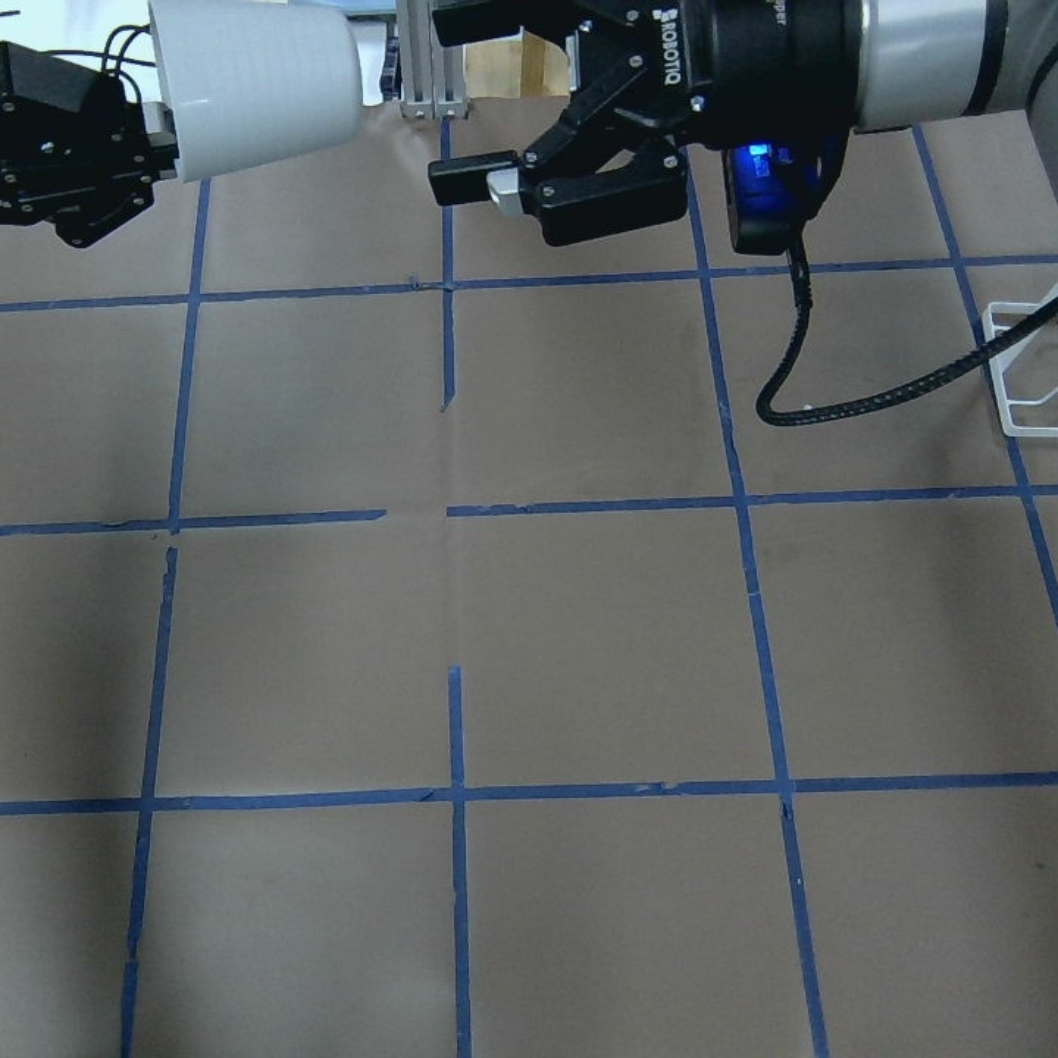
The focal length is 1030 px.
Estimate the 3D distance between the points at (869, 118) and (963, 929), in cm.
58.4
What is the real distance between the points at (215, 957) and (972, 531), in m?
0.69
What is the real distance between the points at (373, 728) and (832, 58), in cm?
57.0
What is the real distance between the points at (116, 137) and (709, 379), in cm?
60.9
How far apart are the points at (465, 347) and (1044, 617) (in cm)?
53.3
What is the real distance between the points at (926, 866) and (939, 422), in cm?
38.1
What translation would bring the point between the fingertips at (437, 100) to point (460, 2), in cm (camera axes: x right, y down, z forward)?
1.1, -4.6, 0.5
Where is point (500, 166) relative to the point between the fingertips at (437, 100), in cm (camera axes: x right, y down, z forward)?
2.6, 4.1, -3.3
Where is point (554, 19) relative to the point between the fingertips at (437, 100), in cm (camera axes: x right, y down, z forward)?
5.2, -3.5, -0.1
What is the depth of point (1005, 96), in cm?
39.5
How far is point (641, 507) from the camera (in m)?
0.88
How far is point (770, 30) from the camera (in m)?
0.39
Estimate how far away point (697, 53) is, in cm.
41.2
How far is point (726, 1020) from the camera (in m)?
0.71
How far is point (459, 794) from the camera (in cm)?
78.5
